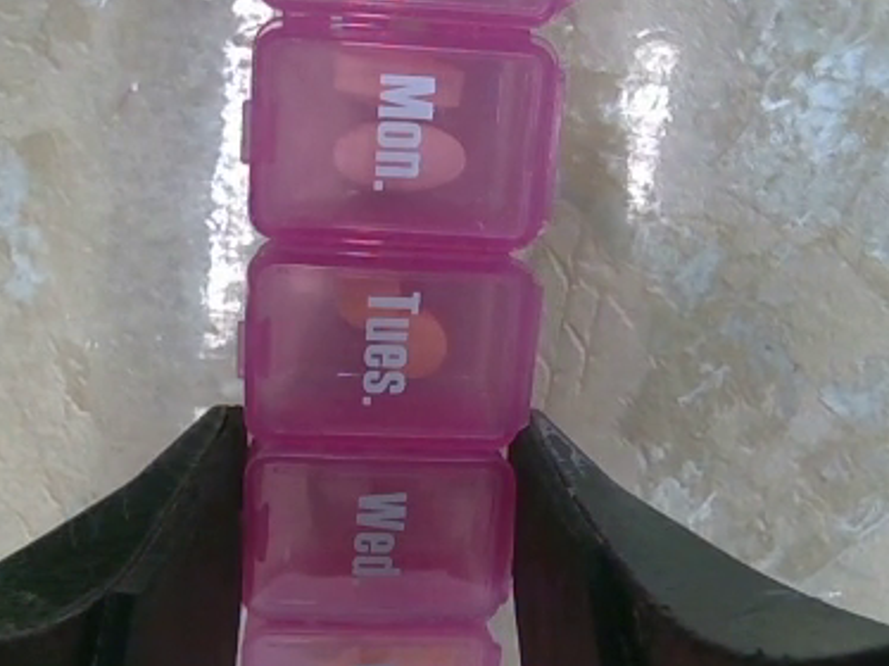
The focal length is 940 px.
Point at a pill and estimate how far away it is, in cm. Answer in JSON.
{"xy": [395, 153], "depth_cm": 11.9}
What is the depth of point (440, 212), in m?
0.121
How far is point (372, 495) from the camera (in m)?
0.132
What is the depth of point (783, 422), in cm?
16.2
